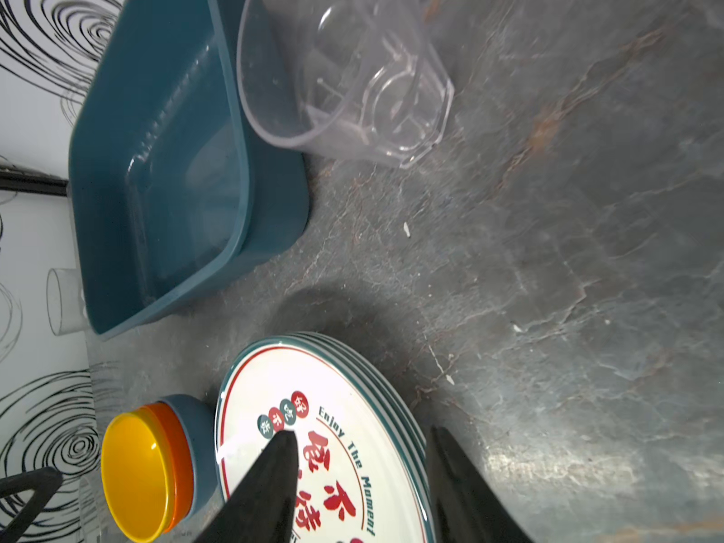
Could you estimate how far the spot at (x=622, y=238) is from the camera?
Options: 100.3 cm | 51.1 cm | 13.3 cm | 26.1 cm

13.3 cm

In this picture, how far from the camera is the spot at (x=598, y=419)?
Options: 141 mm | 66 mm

141 mm

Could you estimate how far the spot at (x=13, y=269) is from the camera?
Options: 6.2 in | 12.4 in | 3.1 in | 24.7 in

24.7 in

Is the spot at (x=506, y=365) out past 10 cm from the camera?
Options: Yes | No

Yes

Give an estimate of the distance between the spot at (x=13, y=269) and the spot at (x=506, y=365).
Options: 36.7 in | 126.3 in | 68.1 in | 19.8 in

36.7 in

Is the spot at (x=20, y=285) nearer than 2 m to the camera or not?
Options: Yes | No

Yes

